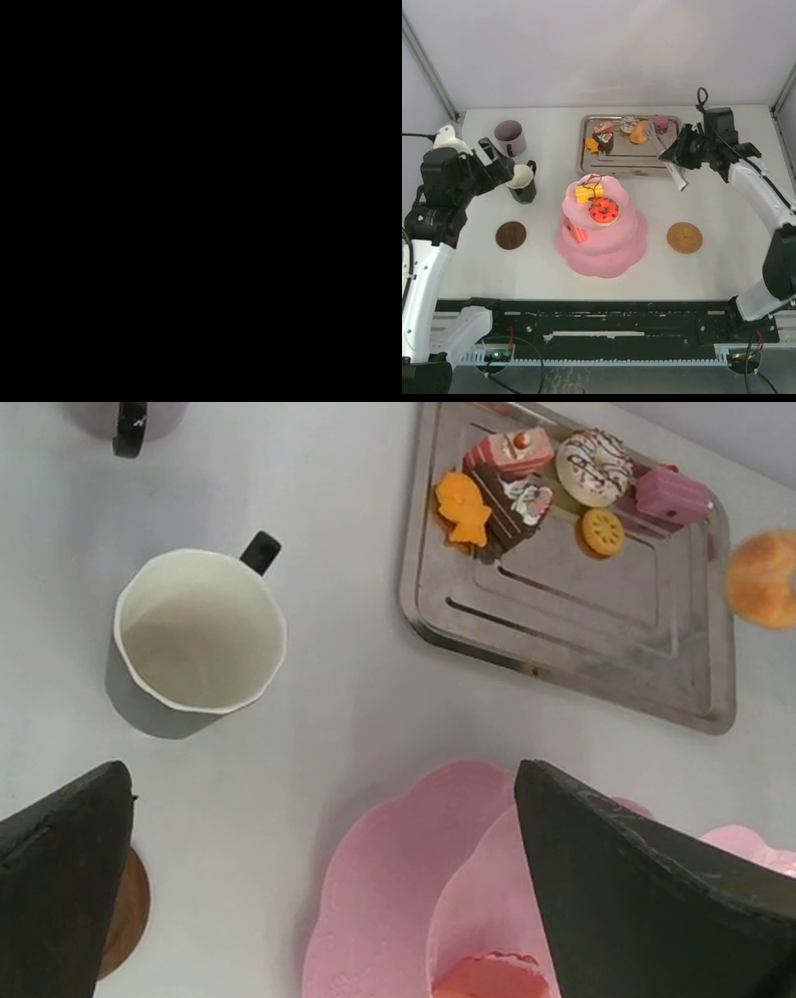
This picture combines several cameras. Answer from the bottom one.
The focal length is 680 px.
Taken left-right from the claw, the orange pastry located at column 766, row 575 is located 11.3 inches to the right.
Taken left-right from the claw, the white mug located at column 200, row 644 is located 3.0 inches to the left.
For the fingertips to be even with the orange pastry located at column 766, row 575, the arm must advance 10.2 inches.
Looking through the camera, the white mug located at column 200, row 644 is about 16.0 inches away.
